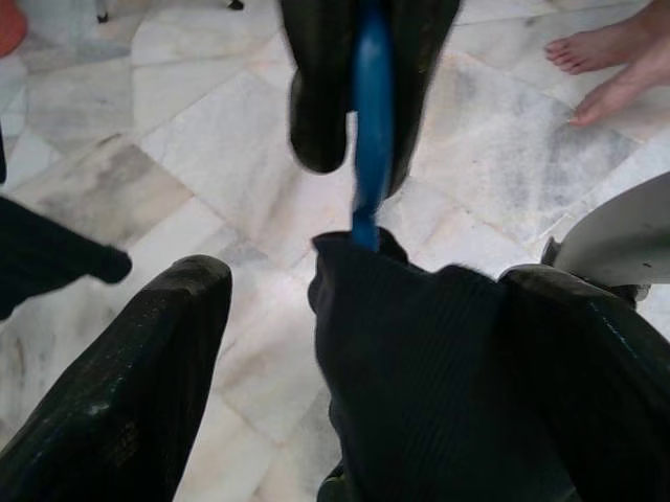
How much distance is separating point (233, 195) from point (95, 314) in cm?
39.5

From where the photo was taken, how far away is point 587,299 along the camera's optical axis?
71mm

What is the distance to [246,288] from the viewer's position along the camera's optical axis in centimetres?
87.2

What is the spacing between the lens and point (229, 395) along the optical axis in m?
0.81

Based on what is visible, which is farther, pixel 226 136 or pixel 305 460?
pixel 226 136

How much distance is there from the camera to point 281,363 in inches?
32.19

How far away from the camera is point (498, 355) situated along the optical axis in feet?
0.28

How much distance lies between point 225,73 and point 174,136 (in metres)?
0.20

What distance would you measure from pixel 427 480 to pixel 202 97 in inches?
42.81

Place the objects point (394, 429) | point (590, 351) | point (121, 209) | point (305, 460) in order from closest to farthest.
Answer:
point (590, 351), point (394, 429), point (305, 460), point (121, 209)

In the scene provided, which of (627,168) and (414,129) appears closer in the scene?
(414,129)

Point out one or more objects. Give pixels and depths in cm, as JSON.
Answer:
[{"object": "marble floor", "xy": [158, 137], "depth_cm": 100.8}]

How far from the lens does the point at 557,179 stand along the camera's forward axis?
82.6 centimetres

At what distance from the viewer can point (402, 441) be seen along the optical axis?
8.9 cm

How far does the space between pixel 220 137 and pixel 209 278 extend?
97.1cm

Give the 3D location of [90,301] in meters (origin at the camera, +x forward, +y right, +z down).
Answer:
(0.917, -0.545, 0.110)

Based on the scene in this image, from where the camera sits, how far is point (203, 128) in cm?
99.7

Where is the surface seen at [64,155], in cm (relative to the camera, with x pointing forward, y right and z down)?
(104.0, -68.5, -24.1)
